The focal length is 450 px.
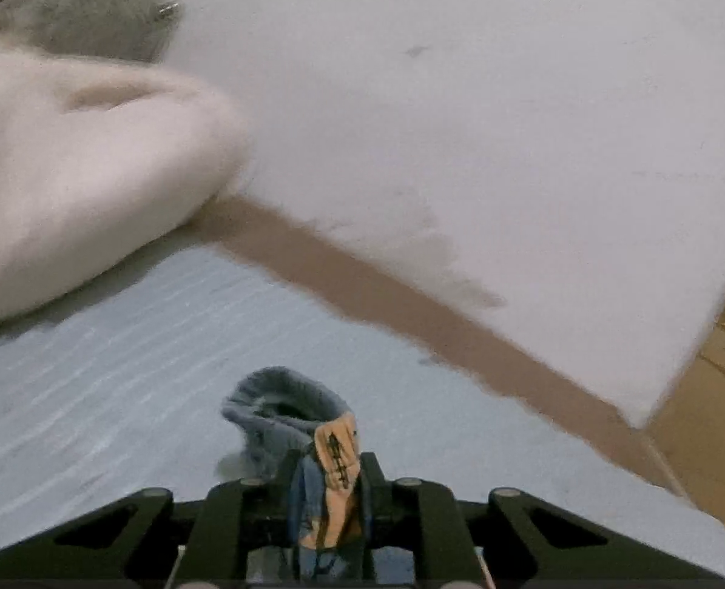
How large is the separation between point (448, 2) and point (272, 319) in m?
1.309

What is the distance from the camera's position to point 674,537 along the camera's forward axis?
490 mm

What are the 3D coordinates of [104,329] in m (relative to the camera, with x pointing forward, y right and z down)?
(0.343, -0.222, 0.024)

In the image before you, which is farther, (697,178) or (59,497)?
(697,178)

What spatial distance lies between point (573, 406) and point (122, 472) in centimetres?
116.5

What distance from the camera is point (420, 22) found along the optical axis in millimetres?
1283

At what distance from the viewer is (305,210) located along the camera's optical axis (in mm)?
1467

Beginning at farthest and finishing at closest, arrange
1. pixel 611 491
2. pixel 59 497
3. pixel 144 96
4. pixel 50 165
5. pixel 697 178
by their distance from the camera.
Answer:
pixel 697 178 > pixel 144 96 > pixel 611 491 > pixel 50 165 > pixel 59 497

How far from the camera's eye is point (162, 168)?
42.9 centimetres

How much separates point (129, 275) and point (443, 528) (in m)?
0.467

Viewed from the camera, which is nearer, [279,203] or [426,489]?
[426,489]

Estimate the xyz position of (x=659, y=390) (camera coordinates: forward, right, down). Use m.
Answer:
(1.361, 1.099, 0.308)

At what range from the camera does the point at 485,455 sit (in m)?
0.467

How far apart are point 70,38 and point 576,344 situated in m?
1.909

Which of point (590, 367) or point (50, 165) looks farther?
point (590, 367)

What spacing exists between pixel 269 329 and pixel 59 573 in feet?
1.469

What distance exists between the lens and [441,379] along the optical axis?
1.999 ft

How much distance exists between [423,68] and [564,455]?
47.95 inches

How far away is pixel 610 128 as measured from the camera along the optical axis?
1.251 meters

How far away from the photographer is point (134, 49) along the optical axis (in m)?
1.321

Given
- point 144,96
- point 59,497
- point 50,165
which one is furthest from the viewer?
point 144,96

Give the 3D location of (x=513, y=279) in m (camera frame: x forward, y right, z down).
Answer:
(1.398, 0.487, -0.057)

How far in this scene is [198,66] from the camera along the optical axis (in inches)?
55.89
